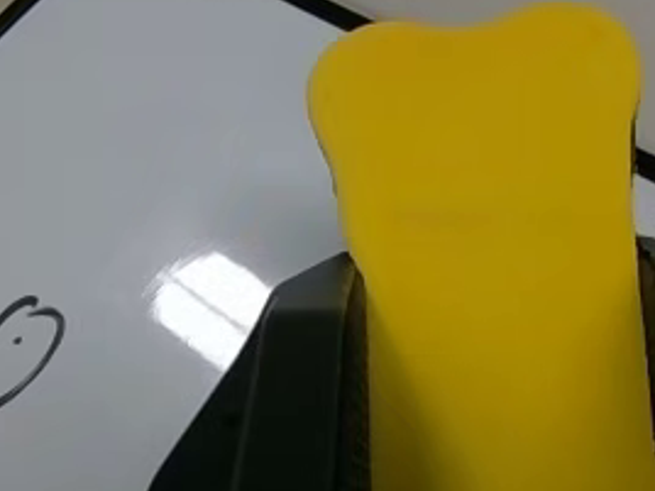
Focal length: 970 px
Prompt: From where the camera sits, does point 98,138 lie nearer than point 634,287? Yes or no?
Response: no

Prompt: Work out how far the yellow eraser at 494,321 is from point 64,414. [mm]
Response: roughly 100 millimetres

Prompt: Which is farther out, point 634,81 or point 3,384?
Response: point 3,384

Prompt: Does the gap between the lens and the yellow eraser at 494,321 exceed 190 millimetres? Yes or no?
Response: no

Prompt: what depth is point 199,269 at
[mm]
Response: roughly 175 millimetres

